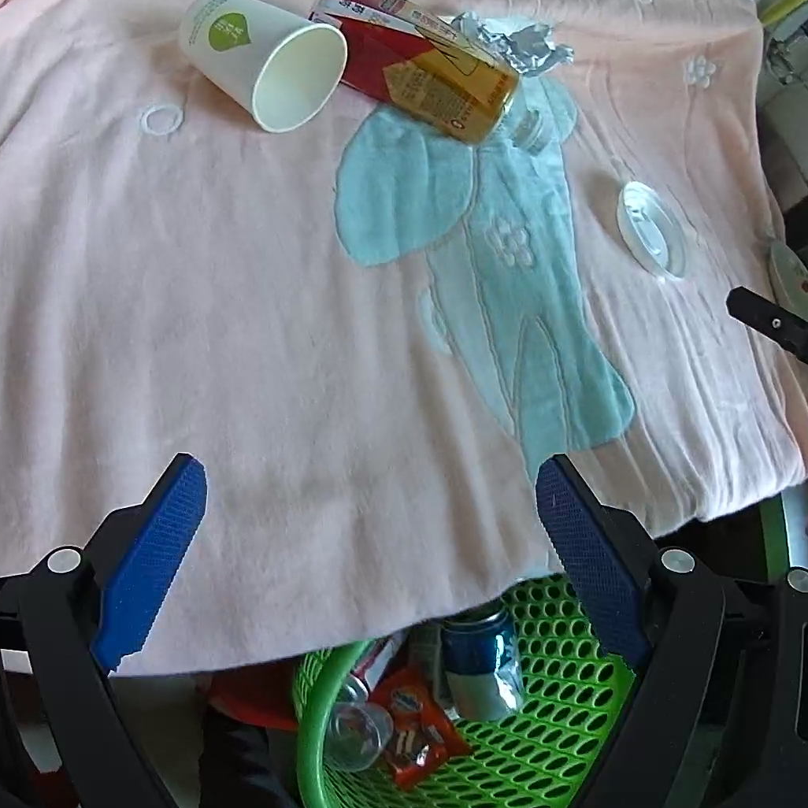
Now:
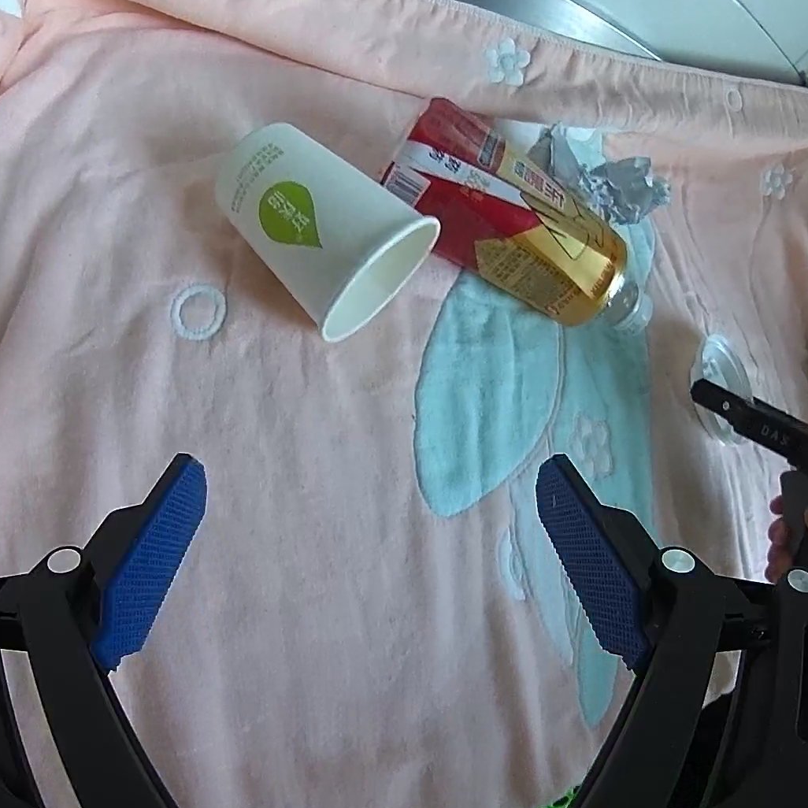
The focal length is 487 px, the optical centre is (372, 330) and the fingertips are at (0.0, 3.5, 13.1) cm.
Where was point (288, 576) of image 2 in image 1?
[218, 292]
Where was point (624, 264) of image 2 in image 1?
[516, 87]
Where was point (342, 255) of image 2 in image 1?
[266, 44]
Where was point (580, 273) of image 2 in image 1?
[475, 86]
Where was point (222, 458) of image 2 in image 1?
[171, 204]
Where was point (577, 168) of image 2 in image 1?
[479, 29]
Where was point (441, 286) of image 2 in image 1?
[361, 110]
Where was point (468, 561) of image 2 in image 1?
[389, 303]
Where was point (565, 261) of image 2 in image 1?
[460, 77]
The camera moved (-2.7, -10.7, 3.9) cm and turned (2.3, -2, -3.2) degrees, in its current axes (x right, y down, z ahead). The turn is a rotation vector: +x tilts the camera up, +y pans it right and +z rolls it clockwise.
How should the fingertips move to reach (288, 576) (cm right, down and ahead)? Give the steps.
Match in image 1: (218, 292)
Lens distortion: too large to triangulate
Depth: about 17.0 cm
Right of the camera: about -3.2 cm
Down from the camera: about 9.5 cm
From the fingertips = (right, down, depth) - fingertips = (-3.2, 9.5, 17.0) - (0.0, 3.5, 13.1) = (-3.2, 6.0, 3.9) cm
Between the fingers? no
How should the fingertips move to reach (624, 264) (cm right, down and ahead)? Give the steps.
Match in image 1: (516, 87)
Lens distortion: too large to triangulate
Depth: about 24.0 cm
Right of the camera: about 13.8 cm
Down from the camera: about -3.7 cm
From the fingertips = (right, down, depth) - fingertips = (13.8, -3.7, 24.0) - (0.0, 3.5, 13.1) = (13.8, -7.2, 10.9) cm
Between the fingers? no
